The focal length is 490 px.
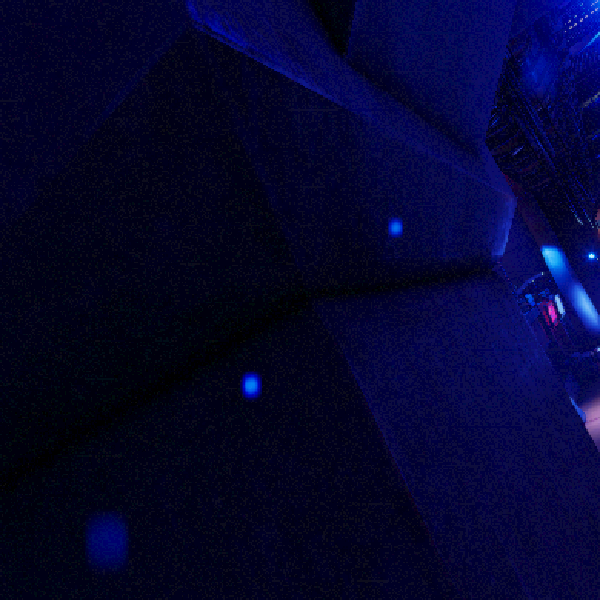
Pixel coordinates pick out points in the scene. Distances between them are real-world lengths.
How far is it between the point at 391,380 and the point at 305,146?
0.59 metres

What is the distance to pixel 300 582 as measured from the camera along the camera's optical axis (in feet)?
3.96

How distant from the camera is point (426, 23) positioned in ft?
5.45

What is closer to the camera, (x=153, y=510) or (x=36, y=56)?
(x=36, y=56)

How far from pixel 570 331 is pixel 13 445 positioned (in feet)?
135

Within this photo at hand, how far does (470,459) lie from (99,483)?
114 cm

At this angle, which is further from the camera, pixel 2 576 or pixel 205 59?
pixel 2 576

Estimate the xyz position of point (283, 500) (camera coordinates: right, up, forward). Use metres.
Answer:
(-0.03, -0.49, 1.21)

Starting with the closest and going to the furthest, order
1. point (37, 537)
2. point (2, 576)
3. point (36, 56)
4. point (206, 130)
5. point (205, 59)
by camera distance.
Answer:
point (205, 59) → point (206, 130) → point (36, 56) → point (37, 537) → point (2, 576)

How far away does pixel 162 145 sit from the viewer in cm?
86

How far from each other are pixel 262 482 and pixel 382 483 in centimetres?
33

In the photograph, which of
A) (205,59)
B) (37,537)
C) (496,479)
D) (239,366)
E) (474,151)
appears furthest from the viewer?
(474,151)

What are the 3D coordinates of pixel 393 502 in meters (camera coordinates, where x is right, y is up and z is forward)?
(0.20, -0.43, 1.05)

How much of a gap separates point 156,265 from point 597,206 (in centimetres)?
5107

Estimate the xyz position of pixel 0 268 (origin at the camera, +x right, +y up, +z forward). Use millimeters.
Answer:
(-633, 68, 1098)

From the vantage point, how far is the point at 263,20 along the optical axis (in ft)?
3.14

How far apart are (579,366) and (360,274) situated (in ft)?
92.3

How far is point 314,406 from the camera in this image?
1.14 meters

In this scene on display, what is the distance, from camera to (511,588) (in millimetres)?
1173

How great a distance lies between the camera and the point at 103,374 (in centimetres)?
136

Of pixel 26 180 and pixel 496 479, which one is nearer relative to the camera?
pixel 26 180

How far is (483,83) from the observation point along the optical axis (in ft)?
7.73

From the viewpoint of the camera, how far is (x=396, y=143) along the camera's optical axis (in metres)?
1.38
